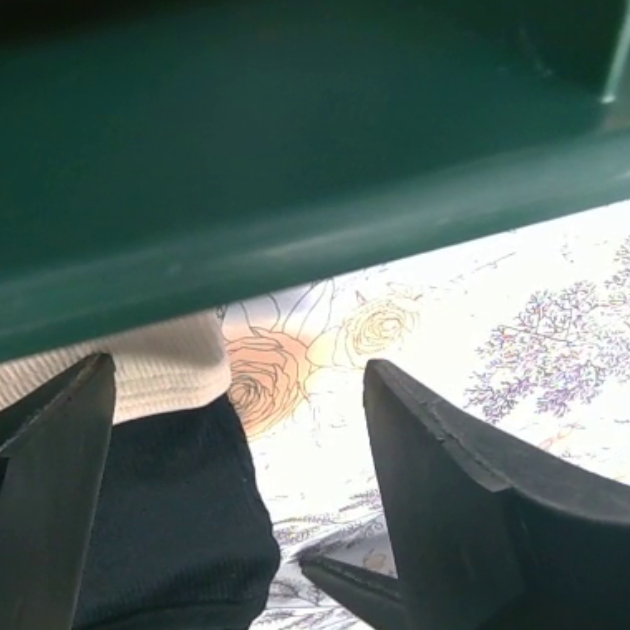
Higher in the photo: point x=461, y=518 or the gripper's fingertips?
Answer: The gripper's fingertips.
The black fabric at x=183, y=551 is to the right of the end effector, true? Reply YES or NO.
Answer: NO.
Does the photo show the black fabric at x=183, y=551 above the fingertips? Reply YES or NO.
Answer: NO.
